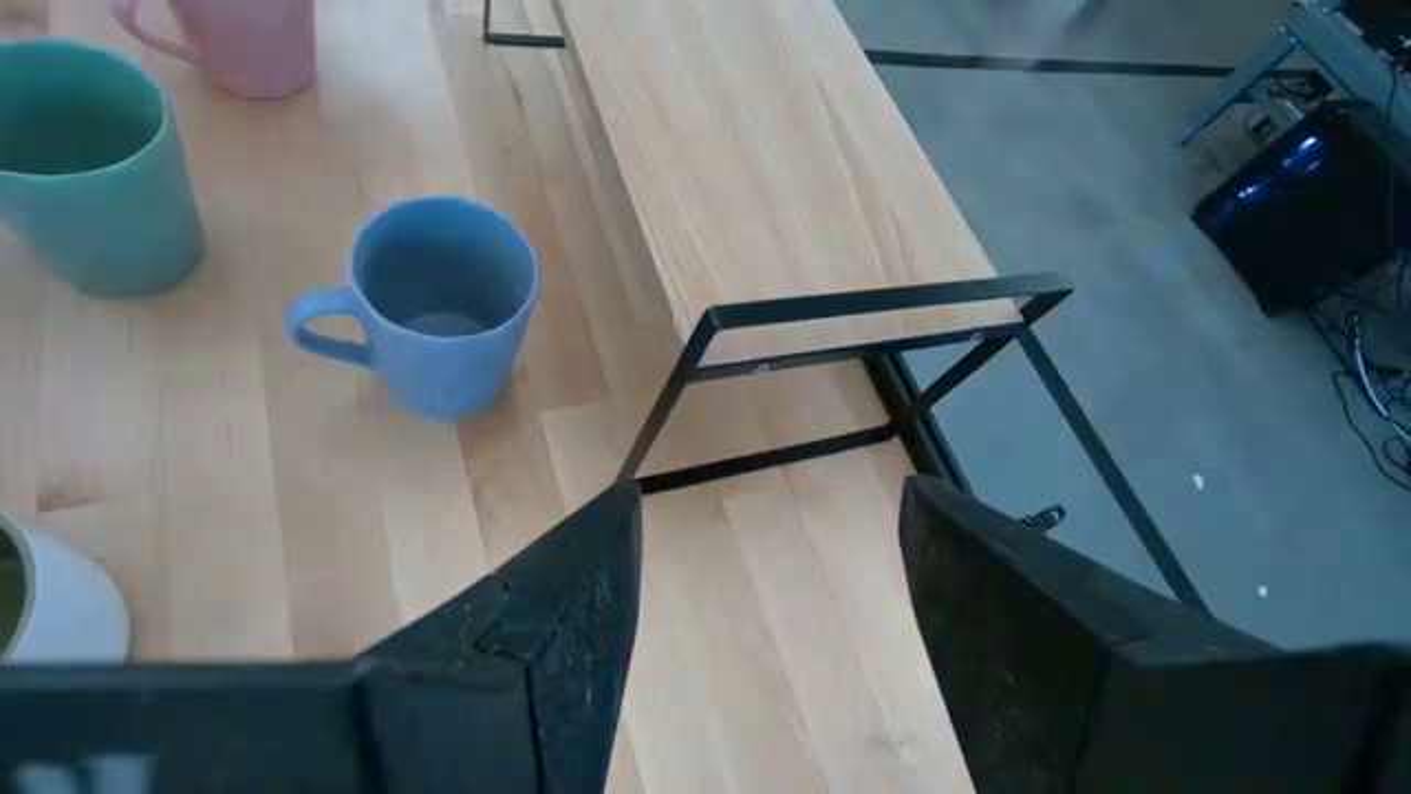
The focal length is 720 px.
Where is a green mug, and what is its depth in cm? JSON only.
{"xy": [95, 186], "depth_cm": 31.7}
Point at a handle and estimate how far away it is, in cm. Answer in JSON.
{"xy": [331, 301], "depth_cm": 33.0}
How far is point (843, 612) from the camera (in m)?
0.430
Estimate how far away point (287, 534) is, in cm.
35.5
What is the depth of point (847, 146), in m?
0.410
